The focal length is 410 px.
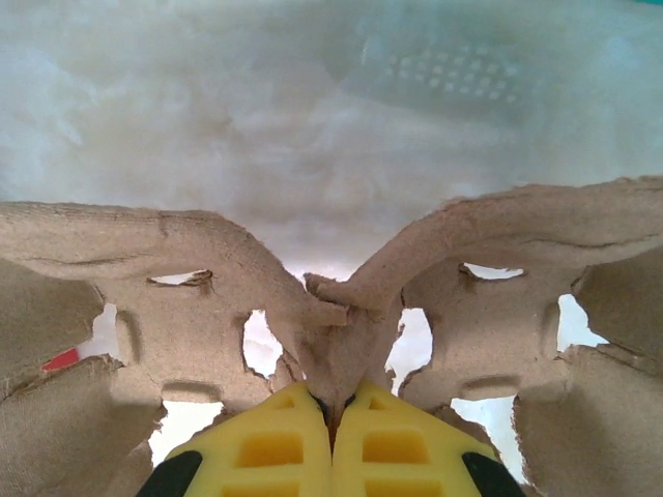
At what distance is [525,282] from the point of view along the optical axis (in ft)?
0.338

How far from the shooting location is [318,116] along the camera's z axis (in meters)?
0.208

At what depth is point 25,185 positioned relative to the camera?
22.7 cm

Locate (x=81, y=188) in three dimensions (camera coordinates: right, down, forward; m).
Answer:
(-0.139, -0.035, 0.224)

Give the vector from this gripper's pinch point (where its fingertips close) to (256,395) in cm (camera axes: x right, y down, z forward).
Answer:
(-2.1, 0.4, 1.9)

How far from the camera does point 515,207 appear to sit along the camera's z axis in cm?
7.6

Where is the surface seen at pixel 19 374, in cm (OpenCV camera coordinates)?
(-8.2, 3.2, 10.6)

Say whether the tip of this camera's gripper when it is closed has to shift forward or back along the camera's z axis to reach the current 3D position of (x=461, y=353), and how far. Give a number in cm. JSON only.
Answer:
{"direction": "forward", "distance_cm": 1.9}

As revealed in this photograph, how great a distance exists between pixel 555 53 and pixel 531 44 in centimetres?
1.2

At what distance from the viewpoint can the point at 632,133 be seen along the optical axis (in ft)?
0.632

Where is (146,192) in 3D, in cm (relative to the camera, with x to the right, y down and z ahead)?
(-10.0, -3.3, 22.0)

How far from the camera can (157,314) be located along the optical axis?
0.108 metres

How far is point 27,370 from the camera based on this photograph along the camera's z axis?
0.107 metres

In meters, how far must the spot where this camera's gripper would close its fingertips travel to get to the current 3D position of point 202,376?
0.045

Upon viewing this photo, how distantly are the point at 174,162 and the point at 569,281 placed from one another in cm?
19.3

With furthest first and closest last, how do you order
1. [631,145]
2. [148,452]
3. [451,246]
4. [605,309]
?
[631,145] → [148,452] → [605,309] → [451,246]

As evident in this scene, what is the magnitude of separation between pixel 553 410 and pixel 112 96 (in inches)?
9.68

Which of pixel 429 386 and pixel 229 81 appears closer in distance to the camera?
pixel 429 386

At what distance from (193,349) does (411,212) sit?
131 millimetres

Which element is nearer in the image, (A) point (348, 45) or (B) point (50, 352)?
(B) point (50, 352)

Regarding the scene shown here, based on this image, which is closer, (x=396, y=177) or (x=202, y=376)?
(x=202, y=376)

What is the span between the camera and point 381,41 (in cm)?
20.2

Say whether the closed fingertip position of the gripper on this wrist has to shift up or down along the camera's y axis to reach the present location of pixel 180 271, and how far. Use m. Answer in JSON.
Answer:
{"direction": "up", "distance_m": 0.031}

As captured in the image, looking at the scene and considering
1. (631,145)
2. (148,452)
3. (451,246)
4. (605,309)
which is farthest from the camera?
(631,145)

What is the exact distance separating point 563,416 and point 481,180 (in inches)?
4.79

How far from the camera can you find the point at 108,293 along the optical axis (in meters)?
0.108

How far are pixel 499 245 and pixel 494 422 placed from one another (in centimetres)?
15.9
